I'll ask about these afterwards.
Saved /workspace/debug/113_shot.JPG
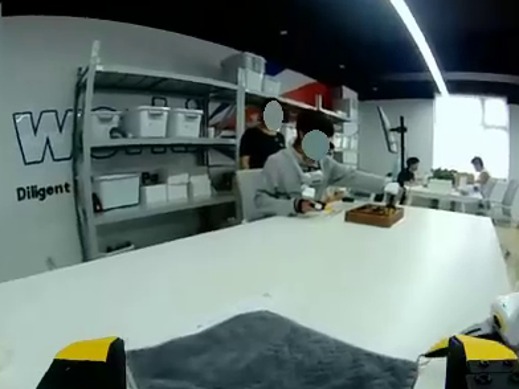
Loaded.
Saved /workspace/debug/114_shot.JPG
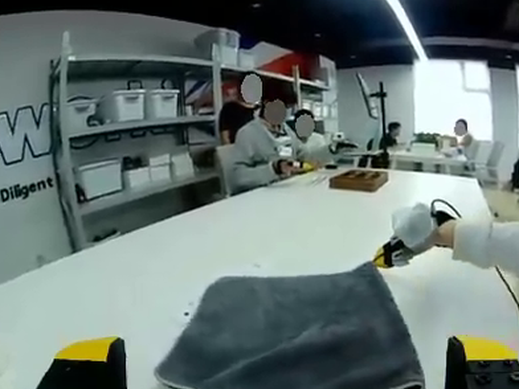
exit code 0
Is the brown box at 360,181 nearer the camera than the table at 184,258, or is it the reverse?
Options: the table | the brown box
the table

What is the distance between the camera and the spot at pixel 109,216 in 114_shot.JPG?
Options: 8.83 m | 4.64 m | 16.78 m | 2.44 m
2.44 m

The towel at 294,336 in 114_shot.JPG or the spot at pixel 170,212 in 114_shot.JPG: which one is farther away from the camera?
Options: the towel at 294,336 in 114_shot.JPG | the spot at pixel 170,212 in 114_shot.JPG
the spot at pixel 170,212 in 114_shot.JPG

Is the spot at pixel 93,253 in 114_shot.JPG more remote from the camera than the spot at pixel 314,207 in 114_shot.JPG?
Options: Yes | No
No

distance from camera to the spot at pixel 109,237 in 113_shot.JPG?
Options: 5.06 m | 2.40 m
2.40 m

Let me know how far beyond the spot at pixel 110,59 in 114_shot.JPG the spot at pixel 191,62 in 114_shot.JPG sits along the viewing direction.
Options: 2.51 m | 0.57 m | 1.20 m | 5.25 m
0.57 m

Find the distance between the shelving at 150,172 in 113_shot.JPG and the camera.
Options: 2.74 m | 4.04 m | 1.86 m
2.74 m

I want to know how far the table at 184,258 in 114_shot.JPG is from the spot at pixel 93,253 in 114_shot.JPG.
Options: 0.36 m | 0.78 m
0.36 m

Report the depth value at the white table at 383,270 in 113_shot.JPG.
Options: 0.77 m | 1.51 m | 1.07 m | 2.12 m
0.77 m

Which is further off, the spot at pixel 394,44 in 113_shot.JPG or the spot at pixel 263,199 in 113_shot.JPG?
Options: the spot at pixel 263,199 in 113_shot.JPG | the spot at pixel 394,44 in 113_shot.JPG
the spot at pixel 394,44 in 113_shot.JPG

